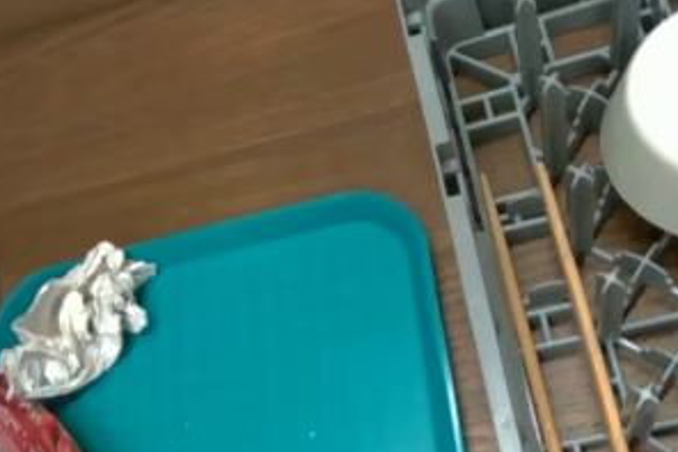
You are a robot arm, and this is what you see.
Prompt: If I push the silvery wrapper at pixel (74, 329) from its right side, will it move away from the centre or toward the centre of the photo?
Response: away from the centre

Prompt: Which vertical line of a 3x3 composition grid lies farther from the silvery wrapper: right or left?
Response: right

